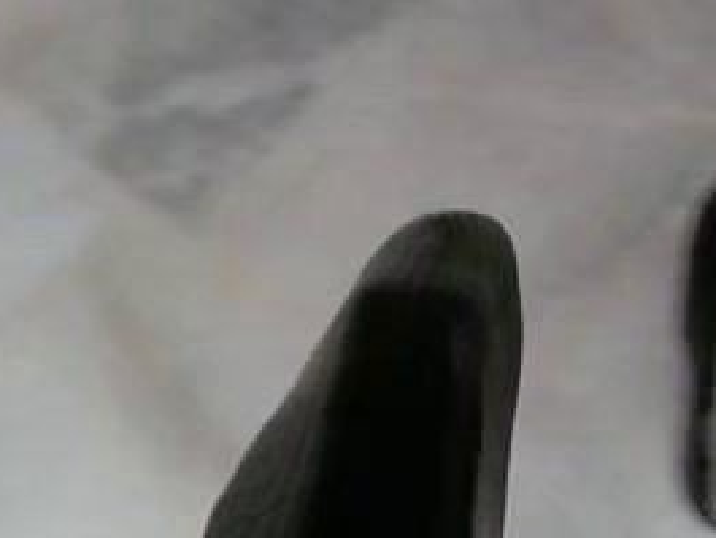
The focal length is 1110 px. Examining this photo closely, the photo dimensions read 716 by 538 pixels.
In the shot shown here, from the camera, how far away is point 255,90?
0.671 m

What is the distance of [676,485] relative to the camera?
630 mm

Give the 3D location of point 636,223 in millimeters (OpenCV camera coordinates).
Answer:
(159, -26, 621)

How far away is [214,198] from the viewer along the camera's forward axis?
684 millimetres

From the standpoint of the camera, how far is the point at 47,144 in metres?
0.715

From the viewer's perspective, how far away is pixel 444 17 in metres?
0.638

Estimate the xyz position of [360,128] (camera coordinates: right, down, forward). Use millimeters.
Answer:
(3, -83, 657)

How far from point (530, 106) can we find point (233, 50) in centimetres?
18.1

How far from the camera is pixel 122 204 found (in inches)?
27.64

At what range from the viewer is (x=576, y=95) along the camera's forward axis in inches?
24.52

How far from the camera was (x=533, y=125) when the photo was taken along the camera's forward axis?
0.631 m

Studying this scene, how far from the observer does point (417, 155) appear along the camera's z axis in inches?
25.57

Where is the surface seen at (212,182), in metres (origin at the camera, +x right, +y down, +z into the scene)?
(-0.085, -0.053, 0.684)

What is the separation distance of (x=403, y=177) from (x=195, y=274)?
140 millimetres
